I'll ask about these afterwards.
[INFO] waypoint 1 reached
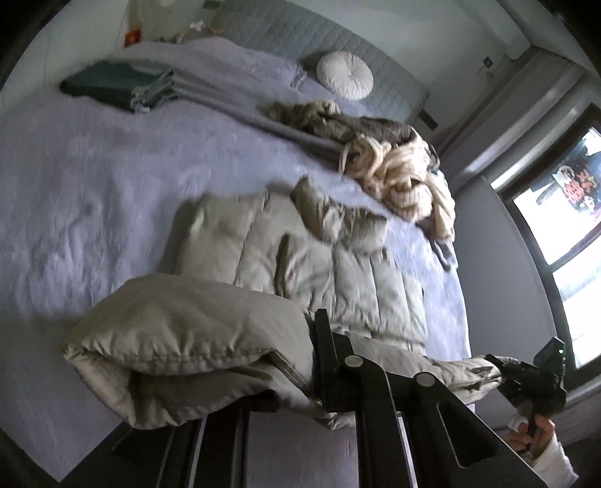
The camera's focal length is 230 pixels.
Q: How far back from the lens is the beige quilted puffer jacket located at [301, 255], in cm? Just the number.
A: 39.9
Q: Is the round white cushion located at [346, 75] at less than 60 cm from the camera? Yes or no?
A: No
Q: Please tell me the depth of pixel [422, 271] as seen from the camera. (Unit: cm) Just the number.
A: 66.7
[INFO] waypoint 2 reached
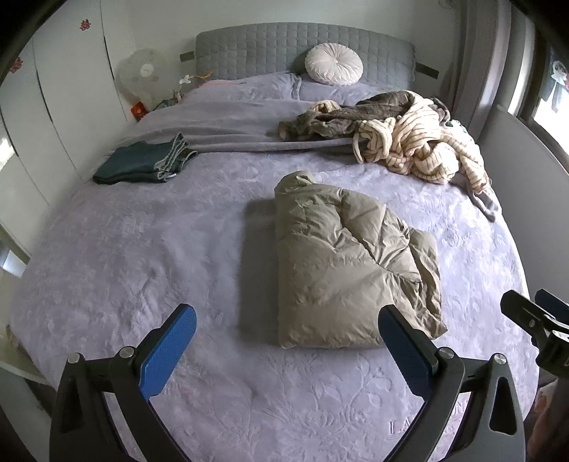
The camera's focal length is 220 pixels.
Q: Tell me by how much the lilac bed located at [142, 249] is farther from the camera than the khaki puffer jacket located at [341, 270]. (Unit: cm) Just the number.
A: 12.9
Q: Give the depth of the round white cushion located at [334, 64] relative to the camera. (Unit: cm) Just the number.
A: 101.8
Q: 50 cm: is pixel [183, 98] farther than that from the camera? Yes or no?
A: Yes
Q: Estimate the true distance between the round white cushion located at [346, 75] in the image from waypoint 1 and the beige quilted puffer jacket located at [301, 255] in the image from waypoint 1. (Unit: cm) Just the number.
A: 130.7
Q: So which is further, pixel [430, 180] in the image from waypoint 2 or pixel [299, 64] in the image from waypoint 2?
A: pixel [299, 64] in the image from waypoint 2
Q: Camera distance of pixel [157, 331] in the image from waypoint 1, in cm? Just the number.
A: 6.2
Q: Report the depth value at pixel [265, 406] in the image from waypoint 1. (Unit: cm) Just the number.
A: 6.5
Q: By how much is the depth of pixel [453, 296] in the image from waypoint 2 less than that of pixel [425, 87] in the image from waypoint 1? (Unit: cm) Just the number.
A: 85.5
